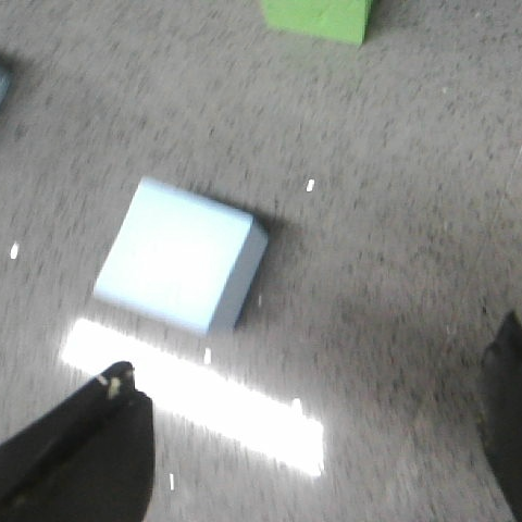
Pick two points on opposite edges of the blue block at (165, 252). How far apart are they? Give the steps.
True span ≈ 7.5 cm
Edge pixels: (117, 235), (250, 284)
Apparent span = √((250 - 117)² + (284 - 235)²) = 142 px
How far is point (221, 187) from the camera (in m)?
0.32
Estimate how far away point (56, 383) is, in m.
0.31
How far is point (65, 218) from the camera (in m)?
0.32
